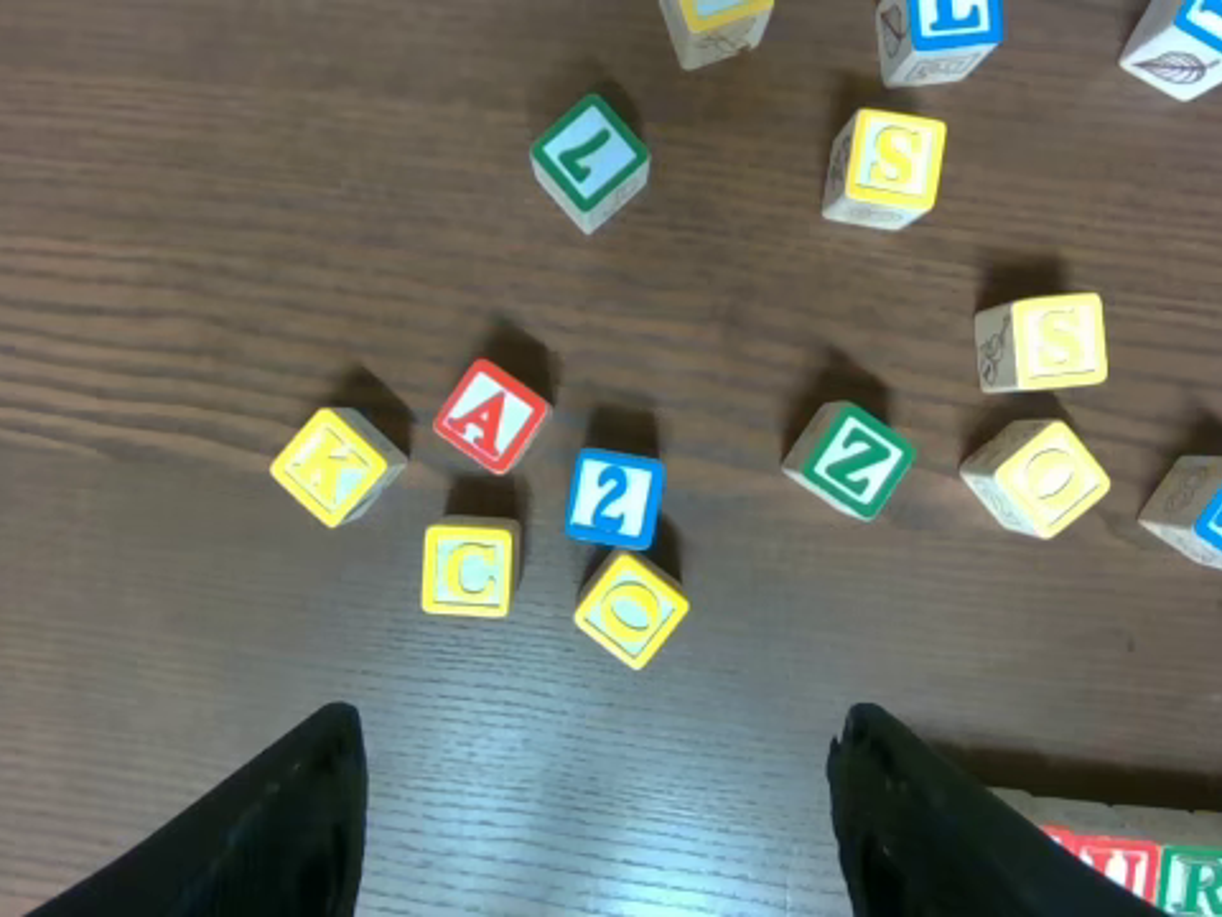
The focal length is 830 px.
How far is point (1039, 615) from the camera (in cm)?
30.7
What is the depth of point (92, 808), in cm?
31.7
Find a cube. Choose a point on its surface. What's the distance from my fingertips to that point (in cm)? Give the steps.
Where the fingertips would meet: pixel (582, 752), depth ~ 9.5 cm
Cube: pixel (490, 416), depth ~ 27.8 cm
Ahead = object depth - fingertip depth = 27.8 - 9.5 = 18.3 cm
Right of the fingertips ~ -3.3 cm
Down from the fingertips ~ -4.8 cm
Straight-line distance = sqrt(ahead**2 + right**2 + down**2) = sqrt(18.3**2 + (-3.3)**2 + (-4.8)**2) = 19.2 cm
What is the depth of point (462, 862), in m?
0.315
